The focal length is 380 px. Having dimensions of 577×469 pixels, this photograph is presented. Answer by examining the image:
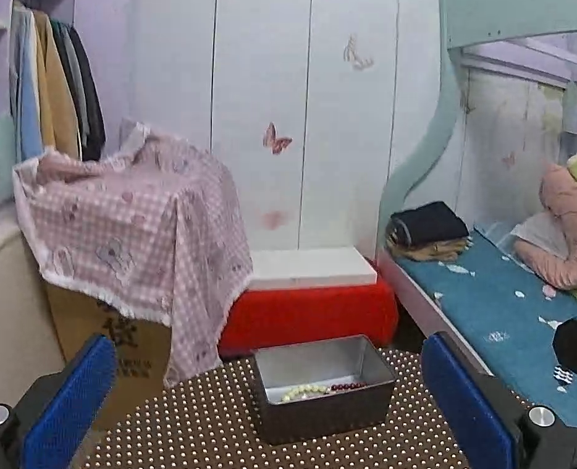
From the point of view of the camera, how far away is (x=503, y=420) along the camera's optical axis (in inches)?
2.77

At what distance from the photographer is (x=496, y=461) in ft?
0.215

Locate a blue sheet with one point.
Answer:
(518,310)

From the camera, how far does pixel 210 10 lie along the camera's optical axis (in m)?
1.383

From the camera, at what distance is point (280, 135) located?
160.7cm

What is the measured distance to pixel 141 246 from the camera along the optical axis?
2.847 ft

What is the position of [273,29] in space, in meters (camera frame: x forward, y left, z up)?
(1.450, 0.057, 0.862)

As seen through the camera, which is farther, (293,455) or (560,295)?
(560,295)

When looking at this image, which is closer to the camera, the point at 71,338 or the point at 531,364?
the point at 531,364

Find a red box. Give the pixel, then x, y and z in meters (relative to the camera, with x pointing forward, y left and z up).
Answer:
(314, 310), at (1.484, -0.102, -0.299)

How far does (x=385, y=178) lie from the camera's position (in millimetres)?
1732

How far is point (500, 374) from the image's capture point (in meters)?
0.861

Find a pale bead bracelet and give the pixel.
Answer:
[304, 392]

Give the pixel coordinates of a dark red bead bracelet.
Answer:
(348,385)

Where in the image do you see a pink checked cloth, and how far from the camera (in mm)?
(141,223), 861 mm

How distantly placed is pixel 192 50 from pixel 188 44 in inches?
1.18

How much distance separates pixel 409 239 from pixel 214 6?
127.4 cm

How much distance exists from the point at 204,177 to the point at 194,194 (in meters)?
0.203

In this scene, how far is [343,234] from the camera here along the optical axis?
1.799 metres

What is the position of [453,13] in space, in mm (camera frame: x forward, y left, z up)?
(1403, -756, 992)

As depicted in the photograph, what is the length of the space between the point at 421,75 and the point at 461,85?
22.5cm

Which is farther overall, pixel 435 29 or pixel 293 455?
pixel 435 29

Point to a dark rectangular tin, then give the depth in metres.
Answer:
(326, 418), 0.374 metres
